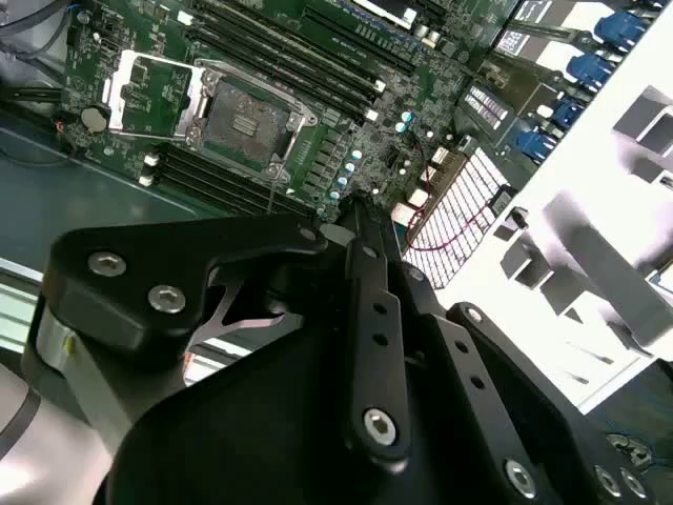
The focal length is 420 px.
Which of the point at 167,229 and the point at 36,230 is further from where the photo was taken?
the point at 36,230

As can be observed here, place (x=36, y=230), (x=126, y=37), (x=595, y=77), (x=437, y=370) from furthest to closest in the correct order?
(x=126, y=37)
(x=36, y=230)
(x=595, y=77)
(x=437, y=370)

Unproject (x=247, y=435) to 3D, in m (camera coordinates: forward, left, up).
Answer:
(0.062, 0.013, -0.028)

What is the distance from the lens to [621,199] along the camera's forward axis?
37.6 centimetres

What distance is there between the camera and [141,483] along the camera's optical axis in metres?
0.050

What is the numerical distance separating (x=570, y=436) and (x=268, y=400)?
6.3cm

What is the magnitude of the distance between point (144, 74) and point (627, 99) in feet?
1.048

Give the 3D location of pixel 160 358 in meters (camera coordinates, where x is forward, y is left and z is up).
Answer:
(0.072, 0.031, -0.019)

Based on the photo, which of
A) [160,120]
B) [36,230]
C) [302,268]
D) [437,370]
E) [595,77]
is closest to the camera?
[437,370]

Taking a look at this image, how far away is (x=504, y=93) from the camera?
0.817 ft

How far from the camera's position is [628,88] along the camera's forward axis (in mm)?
176

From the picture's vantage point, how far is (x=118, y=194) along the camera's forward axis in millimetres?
348

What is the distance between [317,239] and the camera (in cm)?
11.8

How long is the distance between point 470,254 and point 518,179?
46 millimetres

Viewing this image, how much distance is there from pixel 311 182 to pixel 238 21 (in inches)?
5.21

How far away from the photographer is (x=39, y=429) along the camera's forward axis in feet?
1.275

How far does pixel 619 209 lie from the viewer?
1.252ft

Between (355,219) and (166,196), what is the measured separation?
27.8cm

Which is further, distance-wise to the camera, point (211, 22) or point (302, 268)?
point (211, 22)

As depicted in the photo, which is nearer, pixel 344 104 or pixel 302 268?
pixel 302 268

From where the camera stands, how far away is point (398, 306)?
10.1 centimetres

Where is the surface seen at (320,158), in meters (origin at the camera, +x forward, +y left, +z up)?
(0.345, 0.012, 0.075)

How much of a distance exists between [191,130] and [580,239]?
1.199 ft
